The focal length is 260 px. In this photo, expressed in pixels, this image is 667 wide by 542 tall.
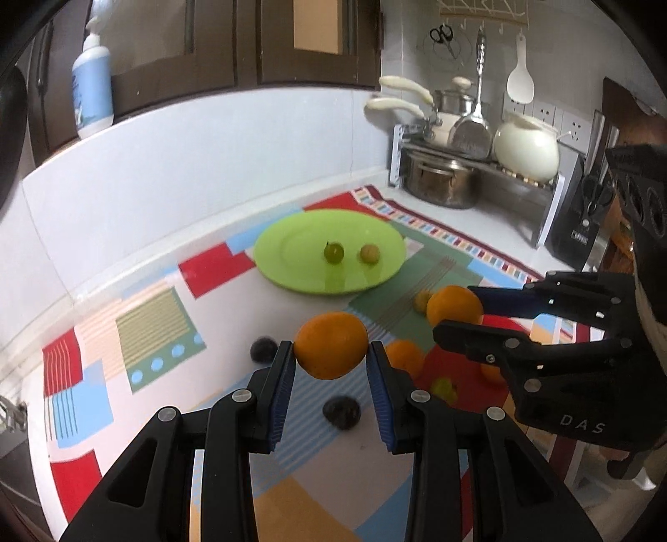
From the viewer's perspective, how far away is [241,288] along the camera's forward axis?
322 millimetres

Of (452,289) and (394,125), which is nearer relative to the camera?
(452,289)

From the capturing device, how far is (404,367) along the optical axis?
199mm

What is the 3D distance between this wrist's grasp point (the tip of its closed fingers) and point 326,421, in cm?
10.3

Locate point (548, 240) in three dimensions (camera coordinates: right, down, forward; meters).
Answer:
(0.523, -0.101, 0.442)

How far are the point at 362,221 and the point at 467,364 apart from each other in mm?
287

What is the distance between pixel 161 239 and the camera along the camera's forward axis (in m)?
0.319

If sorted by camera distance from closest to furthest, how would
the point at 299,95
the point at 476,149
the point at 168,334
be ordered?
the point at 168,334
the point at 299,95
the point at 476,149

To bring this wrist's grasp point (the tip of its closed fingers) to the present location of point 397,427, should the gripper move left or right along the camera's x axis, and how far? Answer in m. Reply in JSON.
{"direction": "right", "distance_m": 0.021}

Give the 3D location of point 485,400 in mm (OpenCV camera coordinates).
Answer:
(149, 113, 194)

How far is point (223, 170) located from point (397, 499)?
1.458 feet

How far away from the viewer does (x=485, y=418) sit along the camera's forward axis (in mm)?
61

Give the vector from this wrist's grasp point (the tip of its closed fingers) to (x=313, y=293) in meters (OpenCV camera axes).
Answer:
(-0.019, -0.023, 0.159)

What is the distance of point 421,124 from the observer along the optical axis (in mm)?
605

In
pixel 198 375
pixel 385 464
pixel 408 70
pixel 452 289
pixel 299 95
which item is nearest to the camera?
pixel 452 289

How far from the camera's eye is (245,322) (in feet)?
0.915

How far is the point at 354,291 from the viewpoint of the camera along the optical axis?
29.2cm

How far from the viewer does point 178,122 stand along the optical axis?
0.817ft

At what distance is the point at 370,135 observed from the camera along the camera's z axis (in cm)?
51.0

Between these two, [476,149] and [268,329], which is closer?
[268,329]

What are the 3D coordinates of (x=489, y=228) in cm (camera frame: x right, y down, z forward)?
(34.0, -11.6, 46.2)

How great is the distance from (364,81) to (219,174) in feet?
1.450

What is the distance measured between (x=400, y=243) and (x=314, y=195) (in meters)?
0.203

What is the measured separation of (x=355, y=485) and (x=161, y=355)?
239mm

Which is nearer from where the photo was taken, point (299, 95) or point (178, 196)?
point (178, 196)

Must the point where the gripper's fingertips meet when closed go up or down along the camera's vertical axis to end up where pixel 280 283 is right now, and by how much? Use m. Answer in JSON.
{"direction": "up", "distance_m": 0.034}

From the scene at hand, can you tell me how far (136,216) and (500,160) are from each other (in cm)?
65.4
